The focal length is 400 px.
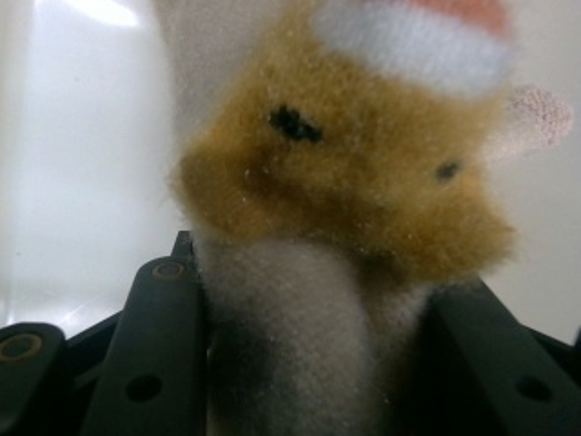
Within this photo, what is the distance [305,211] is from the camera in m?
0.067

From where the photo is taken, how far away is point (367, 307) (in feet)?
0.224

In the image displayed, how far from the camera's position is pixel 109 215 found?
0.474 ft

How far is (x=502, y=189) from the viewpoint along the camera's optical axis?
0.702ft

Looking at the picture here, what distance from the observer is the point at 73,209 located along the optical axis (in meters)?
0.140

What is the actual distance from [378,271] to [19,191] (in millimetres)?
130

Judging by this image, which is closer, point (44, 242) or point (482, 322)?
point (482, 322)

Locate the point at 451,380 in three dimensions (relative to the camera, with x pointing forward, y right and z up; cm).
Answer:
(6.4, 2.5, -2.5)

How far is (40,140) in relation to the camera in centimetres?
13.4

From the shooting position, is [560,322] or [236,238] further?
[560,322]

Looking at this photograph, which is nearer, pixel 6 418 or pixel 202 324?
pixel 6 418

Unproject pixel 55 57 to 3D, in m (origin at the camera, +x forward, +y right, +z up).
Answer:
(0.134, -0.084, 0.058)

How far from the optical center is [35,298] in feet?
0.451

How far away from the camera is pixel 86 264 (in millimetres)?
143

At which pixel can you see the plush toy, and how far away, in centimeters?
[344, 209], 6.6 centimeters

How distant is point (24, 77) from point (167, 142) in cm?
5.4

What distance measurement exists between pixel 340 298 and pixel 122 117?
0.384 ft
